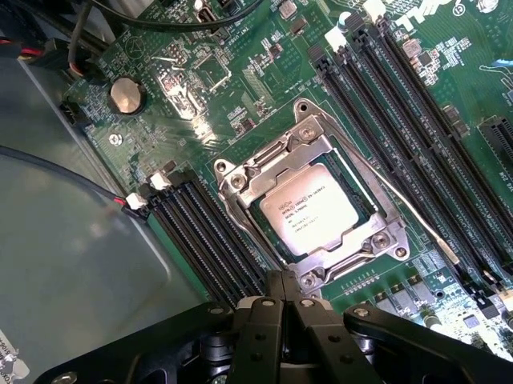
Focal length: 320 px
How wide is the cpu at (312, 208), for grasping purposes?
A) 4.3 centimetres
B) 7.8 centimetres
A)
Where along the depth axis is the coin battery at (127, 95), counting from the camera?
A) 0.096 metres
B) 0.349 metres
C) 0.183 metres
C)
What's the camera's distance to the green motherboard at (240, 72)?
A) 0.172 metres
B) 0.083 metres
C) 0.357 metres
A)
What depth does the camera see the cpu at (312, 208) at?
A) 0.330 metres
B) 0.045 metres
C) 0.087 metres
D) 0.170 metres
D)
